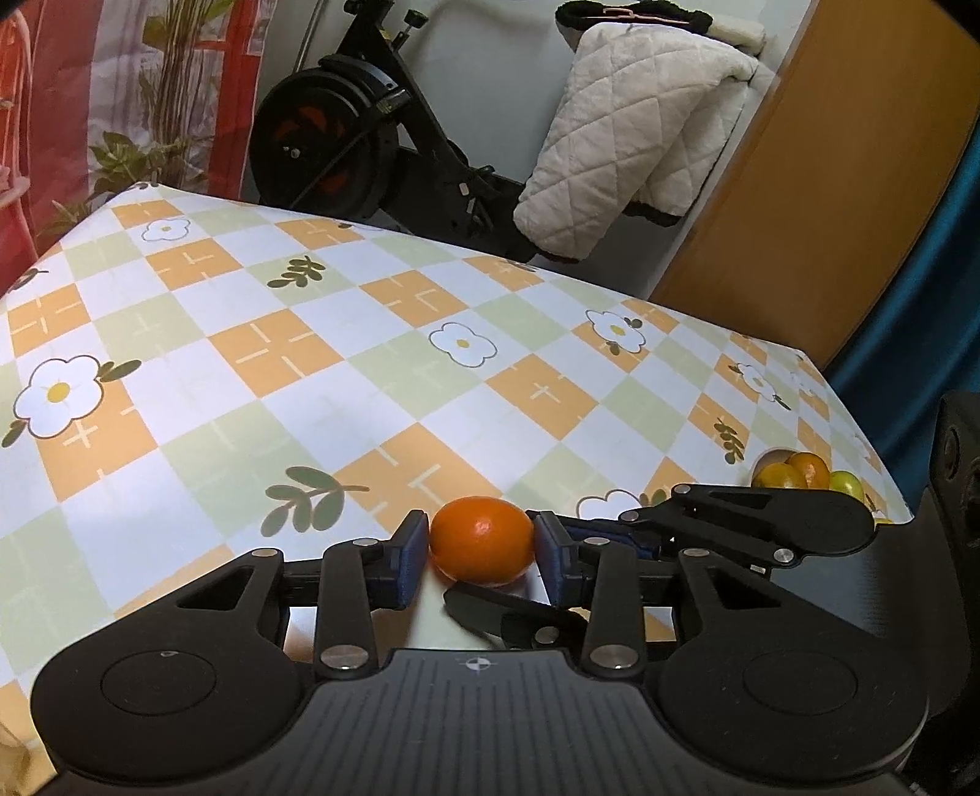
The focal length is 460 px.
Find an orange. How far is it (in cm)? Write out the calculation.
Pixel: (481, 540)
Opposite edges: (481, 496), (481, 585)
Size in the image = 585 - 496 = 89 px
True size: about 3.1 cm
Depth = focal length * true size / size in the image = 460 * 3.1 / 89 = 16.0 cm
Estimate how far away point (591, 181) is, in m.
0.66
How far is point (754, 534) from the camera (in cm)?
14.2
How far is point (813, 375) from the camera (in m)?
0.51
